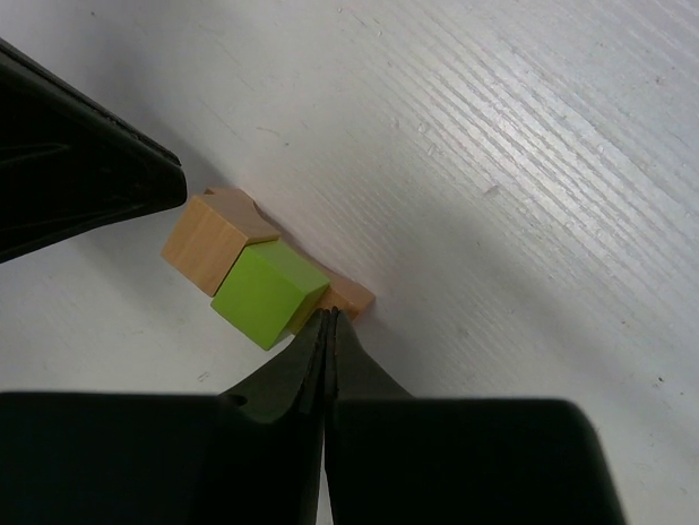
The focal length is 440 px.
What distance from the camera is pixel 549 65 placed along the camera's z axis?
6.06 inches

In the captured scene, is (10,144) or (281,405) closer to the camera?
(281,405)

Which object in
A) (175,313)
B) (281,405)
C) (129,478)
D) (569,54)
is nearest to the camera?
(129,478)

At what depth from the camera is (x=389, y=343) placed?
0.18 meters

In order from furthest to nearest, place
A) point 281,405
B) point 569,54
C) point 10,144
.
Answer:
point 569,54, point 10,144, point 281,405

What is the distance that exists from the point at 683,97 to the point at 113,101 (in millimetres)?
227

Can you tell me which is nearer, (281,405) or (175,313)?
(281,405)

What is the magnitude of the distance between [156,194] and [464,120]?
0.361ft

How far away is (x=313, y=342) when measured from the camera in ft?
0.36

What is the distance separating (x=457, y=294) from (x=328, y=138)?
0.08m

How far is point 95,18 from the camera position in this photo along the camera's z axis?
0.661 feet

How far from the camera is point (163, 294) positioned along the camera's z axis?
20.9cm

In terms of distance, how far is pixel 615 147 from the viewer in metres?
0.15

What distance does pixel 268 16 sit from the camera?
0.18 m

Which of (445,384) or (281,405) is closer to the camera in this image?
(281,405)

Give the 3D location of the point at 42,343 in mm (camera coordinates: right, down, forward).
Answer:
(-165, 44, 235)

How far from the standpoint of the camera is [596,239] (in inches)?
6.14

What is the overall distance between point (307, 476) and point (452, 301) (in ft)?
0.38

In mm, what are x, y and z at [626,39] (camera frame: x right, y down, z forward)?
(92, -74, 147)

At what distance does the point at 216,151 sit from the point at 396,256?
9.0cm

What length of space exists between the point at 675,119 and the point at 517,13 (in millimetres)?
64

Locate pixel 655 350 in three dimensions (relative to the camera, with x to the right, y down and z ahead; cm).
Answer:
(10.9, 3.1, 15.5)

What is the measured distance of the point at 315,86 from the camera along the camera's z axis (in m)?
0.18
